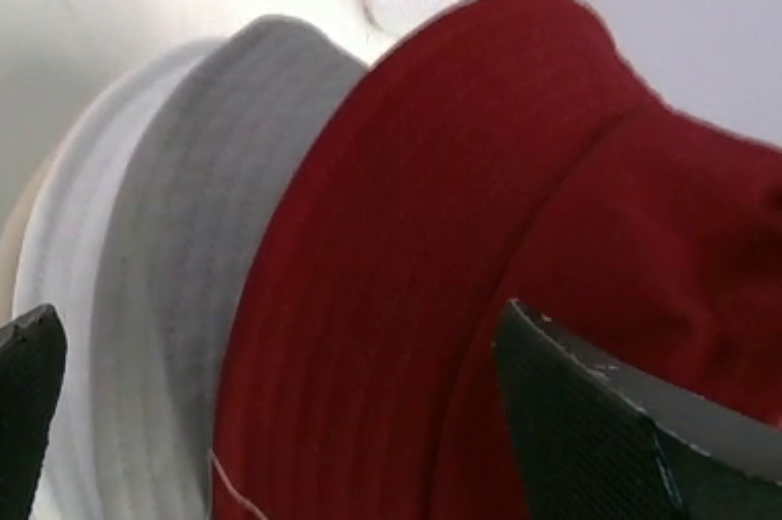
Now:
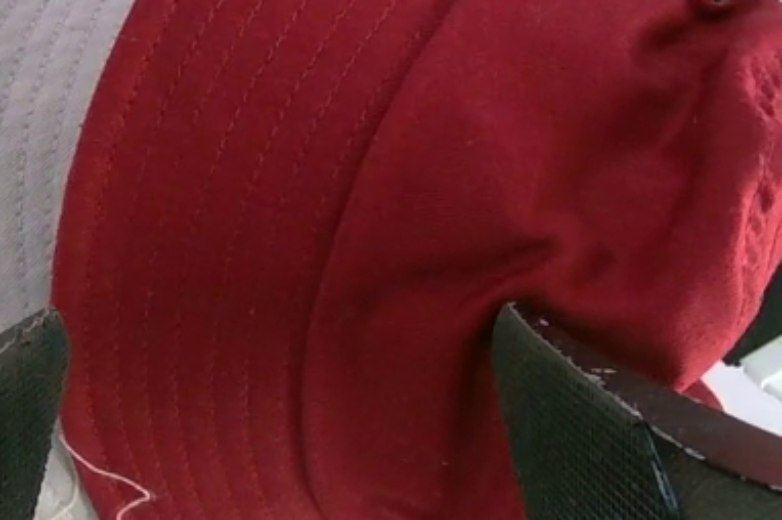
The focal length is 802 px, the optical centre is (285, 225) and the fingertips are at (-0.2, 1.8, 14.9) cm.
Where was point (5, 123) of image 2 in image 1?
[215, 175]
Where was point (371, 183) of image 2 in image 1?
[529, 255]
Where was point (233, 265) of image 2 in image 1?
[403, 306]
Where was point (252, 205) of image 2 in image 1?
[423, 261]
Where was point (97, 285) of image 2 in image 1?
[276, 312]
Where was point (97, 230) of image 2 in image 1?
[288, 263]
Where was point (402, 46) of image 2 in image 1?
[563, 155]
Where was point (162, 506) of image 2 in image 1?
out of view
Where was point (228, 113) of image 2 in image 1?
[413, 184]
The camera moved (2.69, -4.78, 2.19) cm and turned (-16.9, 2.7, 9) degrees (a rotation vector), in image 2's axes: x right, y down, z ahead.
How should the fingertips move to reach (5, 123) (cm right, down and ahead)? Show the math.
In image 1: (215, 175)
Lens distortion: small
With the camera's turn undone = (215, 175) rotated by (16.9, -2.7, -9) degrees = (144, -58)
Parallax in y = -58 - 123 = -181 px
Pixels from centre = -58 - 225 = -283 px
Depth = (focal length × move down - pixels from centre × move ahead) / parallax = (802 × (-4.78) - (-283) × 2.19) / (-181) = (-3833.56 - (-619.77)) / (-181) = -3213.79 / (-181) = 17.8 cm
Right of the camera = (x - centre x) × depth / focal length = (5 - 285) × 17.8 / 802 = -6.2 cm
Down from the camera = (y - centre y) × depth / focal length = (123 - 225) × 17.8 / 802 = -2.3 cm
From the fingertips = (right, down, depth) - fingertips = (-6.2, -2.3, 17.8) - (-0.2, 1.8, 14.9) = (-6.0, -4.1, 2.9) cm
Between the fingers? no
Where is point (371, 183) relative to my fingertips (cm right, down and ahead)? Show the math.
In image 1: (529, 255)
Lens distortion: small
With the camera's turn undone = (529, 255) rotated by (16.9, -2.7, -9) degrees = (480, -22)
Parallax in y = -22 - 183 = -205 px
Pixels from centre = -22 - 225 = -247 px
Depth = (focal length × move down - pixels from centre × move ahead) / parallax = (802 × (-4.78) - (-247) × 2.19) / (-205) = (-3833.56 - (-540.93)) / (-205) = -3292.63 / (-205) = 16.1 cm
Right of the camera = (x - centre x) × depth / focal length = (371 - 285) × 16.1 / 802 = 1.7 cm
Down from the camera = (y - centre y) × depth / focal length = (183 - 225) × 16.1 / 802 = -0.8 cm
From the fingertips = (right, down, depth) - fingertips = (1.7, -0.8, 16.1) - (-0.2, 1.8, 14.9) = (1.9, -2.6, 1.2) cm
Between the fingers? no
